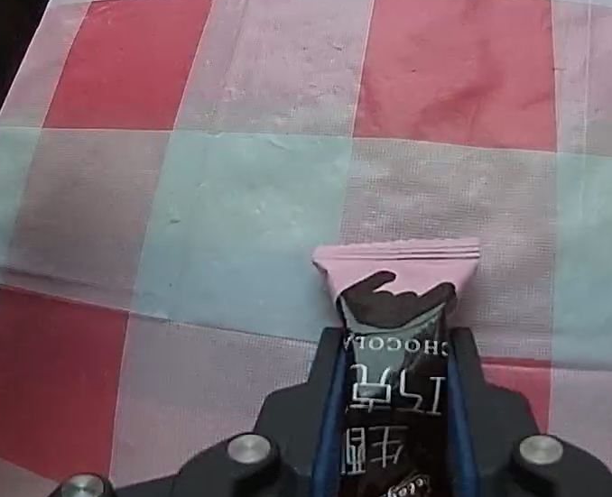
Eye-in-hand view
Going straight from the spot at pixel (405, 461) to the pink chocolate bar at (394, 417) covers 0.009 m.
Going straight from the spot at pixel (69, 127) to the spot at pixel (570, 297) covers 0.162 m.
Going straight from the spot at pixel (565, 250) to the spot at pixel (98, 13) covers 0.180 m.
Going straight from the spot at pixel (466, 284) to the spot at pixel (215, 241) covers 0.068 m.
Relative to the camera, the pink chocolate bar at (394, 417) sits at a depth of 0.106 m.
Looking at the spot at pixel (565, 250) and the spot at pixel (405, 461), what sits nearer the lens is the spot at pixel (405, 461).
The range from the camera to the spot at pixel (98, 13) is 0.188 m.
